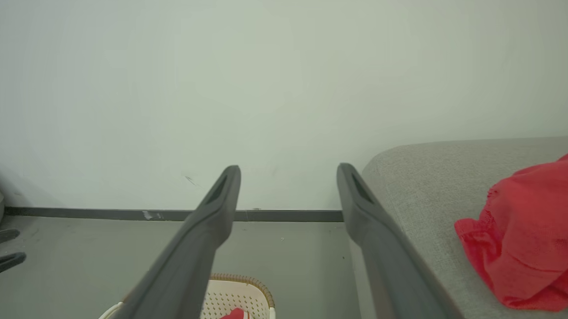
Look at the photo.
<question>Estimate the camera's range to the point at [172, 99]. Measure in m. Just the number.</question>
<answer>0.570</answer>
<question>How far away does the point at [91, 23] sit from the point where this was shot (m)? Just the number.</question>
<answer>0.493</answer>
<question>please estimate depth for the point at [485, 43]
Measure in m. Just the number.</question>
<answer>0.440</answer>
